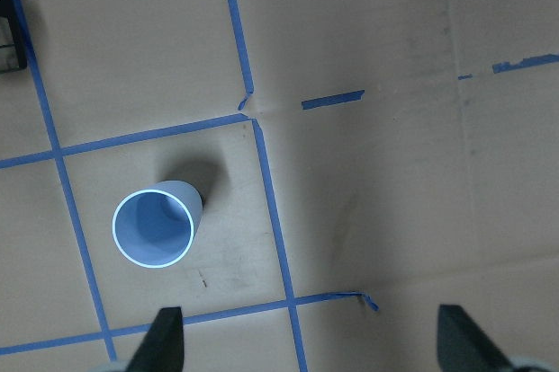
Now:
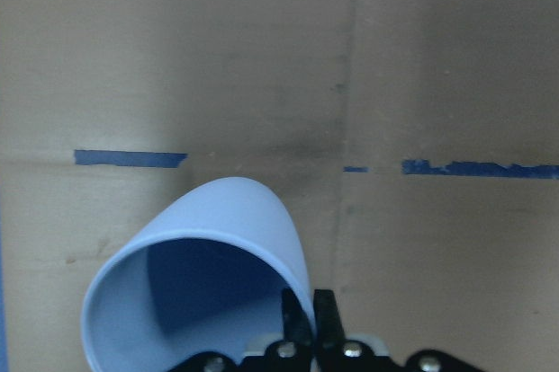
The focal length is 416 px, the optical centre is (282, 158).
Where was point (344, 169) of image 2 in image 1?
[458, 78]
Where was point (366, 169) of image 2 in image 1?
[472, 75]
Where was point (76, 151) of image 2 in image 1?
[302, 102]
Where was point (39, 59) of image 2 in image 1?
[274, 55]
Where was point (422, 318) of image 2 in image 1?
[526, 161]
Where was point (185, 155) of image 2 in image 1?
[363, 91]
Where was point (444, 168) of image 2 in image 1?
[519, 64]
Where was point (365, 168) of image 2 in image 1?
[471, 75]
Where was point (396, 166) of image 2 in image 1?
[489, 69]
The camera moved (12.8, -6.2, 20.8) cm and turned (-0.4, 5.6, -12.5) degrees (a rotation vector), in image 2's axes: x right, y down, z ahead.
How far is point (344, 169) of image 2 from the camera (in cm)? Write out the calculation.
Match in image 1: (458, 78)
Lens distortion: small
Corrected for the turn = (458, 78) rotated by (0.4, -5.6, 12.5) degrees = (425, 112)
Shift in x = 425 − 344 = 81 px
Pixels from centre = 425 − 282 = 143 px
Depth = (focal length × move right − pixels from centre × move ahead) ÷ shift = (416 × 12.8 − 143 × 20.8) ÷ 81 = (5324.8 − 2974.4) ÷ 81 = 2350.4 ÷ 81 = 29.0 cm
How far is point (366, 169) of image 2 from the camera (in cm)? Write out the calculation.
Match in image 1: (472, 75)
Lens distortion: small
Corrected for the turn = (472, 75) rotated by (0.4, -5.6, 12.5) degrees = (438, 113)
Shift in x = 438 − 366 = 72 px
Pixels from centre = 438 − 282 = 156 px
Depth = (focal length × move right − pixels from centre × move ahead) ÷ shift = (416 × 12.8 − 156 × 20.8) ÷ 72 = (5324.8 − 3244.8) ÷ 72 = 2080 ÷ 72 = 28.9 cm
